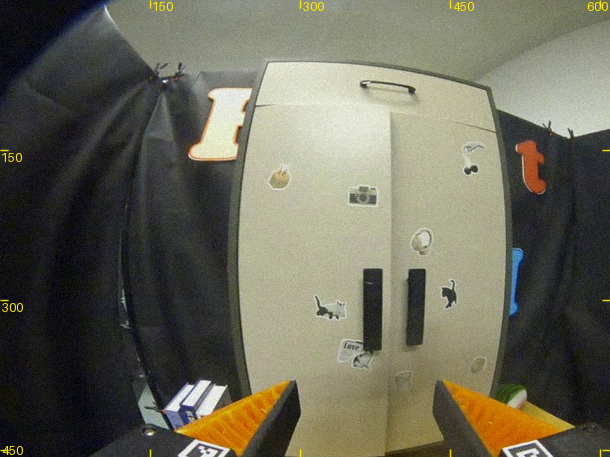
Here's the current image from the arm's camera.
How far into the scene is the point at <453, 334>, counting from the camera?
40.4 centimeters
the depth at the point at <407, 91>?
48.9 centimeters
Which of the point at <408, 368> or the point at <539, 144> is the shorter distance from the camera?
The point at <408, 368>
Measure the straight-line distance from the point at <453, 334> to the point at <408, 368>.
10.6 centimeters
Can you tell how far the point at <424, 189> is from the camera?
44.3 centimeters
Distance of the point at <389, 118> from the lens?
46.2 centimeters
